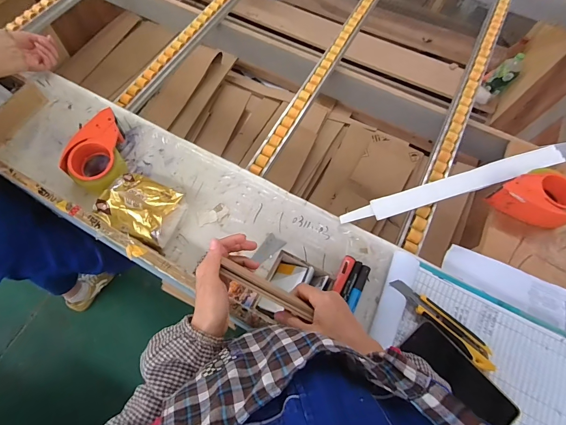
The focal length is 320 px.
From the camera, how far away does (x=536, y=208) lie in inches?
25.84

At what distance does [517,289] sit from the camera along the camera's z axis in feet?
2.113

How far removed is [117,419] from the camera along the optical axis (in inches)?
13.82

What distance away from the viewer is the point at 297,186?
127.8 centimetres

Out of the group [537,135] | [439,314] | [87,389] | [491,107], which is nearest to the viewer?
[439,314]

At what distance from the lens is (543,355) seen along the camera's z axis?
1.775 feet

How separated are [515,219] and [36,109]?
1035 mm

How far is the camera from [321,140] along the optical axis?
1.384 meters

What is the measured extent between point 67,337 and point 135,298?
11.92 inches

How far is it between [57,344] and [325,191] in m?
1.276

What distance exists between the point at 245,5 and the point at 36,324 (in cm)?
189.4

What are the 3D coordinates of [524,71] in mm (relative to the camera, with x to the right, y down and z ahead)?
(1050, -623, 1454)

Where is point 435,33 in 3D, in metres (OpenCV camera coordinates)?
(0.821, -0.985, 1.758)

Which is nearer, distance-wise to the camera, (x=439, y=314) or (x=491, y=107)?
(x=439, y=314)

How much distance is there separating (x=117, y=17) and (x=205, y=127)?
79.7 centimetres

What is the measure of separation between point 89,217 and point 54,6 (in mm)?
766

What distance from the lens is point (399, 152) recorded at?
4.577 feet

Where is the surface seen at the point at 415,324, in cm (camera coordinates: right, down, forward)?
(21.2, 18.0, 54.7)

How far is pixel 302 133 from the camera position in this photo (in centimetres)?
137.7

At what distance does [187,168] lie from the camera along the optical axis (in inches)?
24.85

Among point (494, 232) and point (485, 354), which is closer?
point (485, 354)

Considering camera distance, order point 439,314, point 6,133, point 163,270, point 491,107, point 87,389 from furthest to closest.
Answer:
point 491,107 > point 87,389 > point 6,133 > point 439,314 > point 163,270

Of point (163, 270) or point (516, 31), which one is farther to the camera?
point (516, 31)
